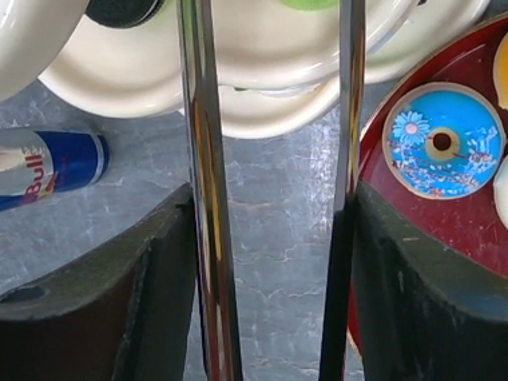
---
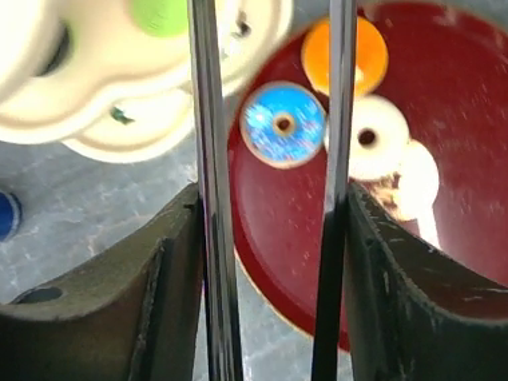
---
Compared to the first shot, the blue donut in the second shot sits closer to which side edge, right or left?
left

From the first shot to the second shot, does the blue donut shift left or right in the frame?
left

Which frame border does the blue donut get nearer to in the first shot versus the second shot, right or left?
right

